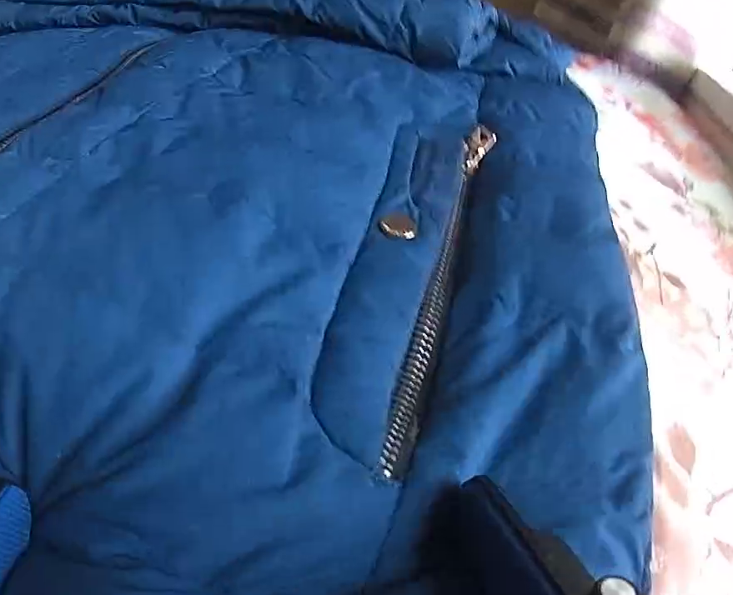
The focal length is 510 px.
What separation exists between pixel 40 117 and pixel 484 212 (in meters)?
0.193

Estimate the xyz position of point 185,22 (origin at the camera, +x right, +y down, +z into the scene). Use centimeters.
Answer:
(-11.1, -19.1, 30.2)

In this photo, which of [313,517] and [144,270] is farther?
[144,270]

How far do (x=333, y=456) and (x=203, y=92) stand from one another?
6.84 inches

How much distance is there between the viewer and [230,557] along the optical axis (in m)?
0.084

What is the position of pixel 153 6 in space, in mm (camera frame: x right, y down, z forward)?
(-136, -211, 300)

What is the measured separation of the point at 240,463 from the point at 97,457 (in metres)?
0.030

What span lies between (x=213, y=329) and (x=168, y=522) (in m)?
0.047

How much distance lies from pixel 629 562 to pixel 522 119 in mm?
218

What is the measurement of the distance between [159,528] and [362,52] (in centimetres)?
27.2

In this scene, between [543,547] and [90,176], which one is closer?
[543,547]

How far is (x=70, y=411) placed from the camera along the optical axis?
3.74 inches

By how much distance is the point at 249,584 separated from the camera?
81 millimetres

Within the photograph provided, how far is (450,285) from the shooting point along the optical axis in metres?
0.159

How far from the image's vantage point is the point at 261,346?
0.115m

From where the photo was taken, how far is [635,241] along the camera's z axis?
24.0 cm

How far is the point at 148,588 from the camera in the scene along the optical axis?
0.076 m

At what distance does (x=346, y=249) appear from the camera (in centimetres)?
15.3

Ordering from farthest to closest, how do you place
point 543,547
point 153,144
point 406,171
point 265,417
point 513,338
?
point 406,171 > point 153,144 > point 513,338 > point 265,417 > point 543,547

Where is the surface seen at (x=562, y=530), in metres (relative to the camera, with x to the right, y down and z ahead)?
(0.046, 0.049, 0.100)

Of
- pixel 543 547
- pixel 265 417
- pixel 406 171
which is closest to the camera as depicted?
pixel 543 547

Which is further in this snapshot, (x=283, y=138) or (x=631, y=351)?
(x=283, y=138)

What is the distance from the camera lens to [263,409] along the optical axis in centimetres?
10.5
